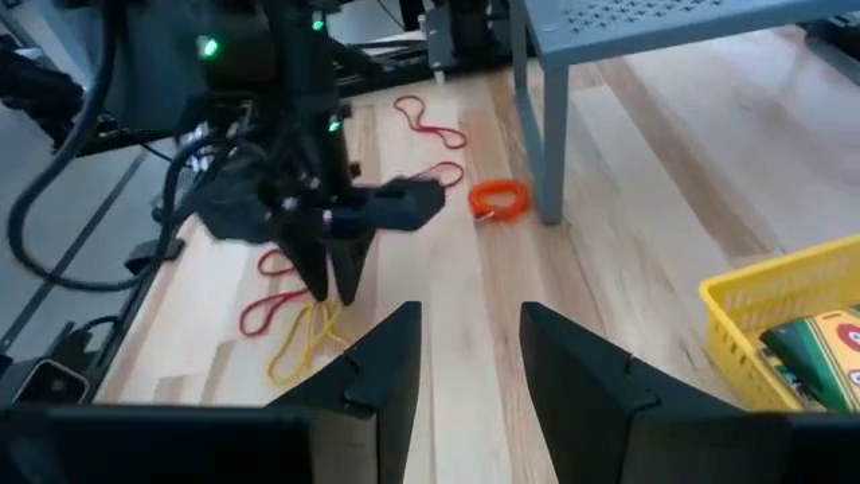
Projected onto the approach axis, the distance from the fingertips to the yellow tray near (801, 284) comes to 5 inches.
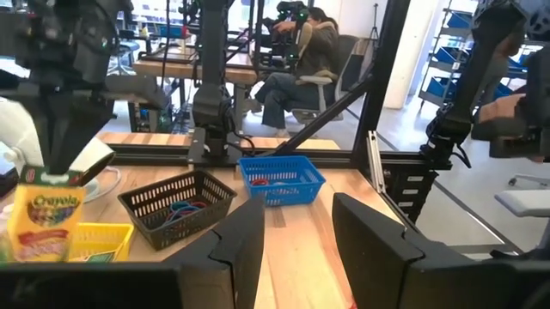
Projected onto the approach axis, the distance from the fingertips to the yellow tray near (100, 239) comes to 8 inches.
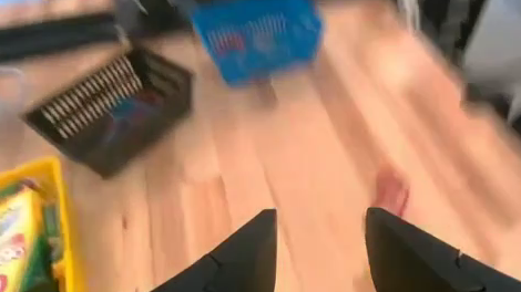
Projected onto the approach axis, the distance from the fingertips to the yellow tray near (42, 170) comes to 8 inches.
